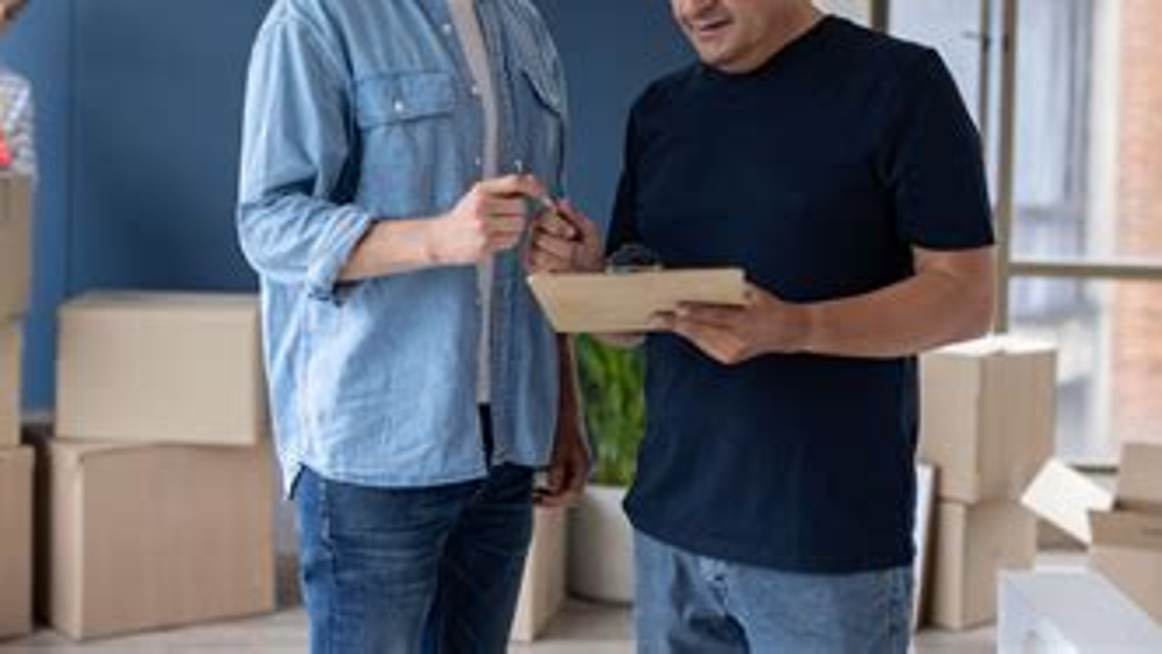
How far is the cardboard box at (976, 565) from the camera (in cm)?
449.2
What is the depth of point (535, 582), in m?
4.324
